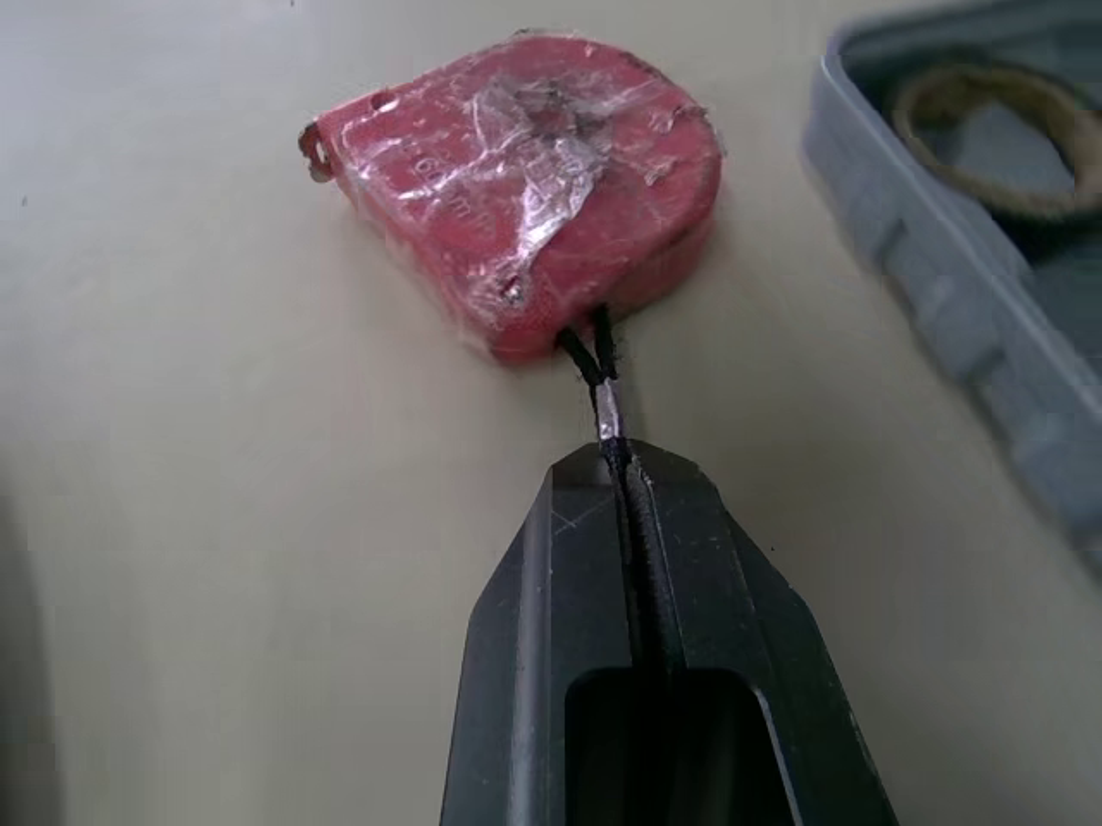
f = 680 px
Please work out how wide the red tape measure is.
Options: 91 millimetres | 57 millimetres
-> 57 millimetres
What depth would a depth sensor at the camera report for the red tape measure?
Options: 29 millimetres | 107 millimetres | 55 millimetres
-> 107 millimetres
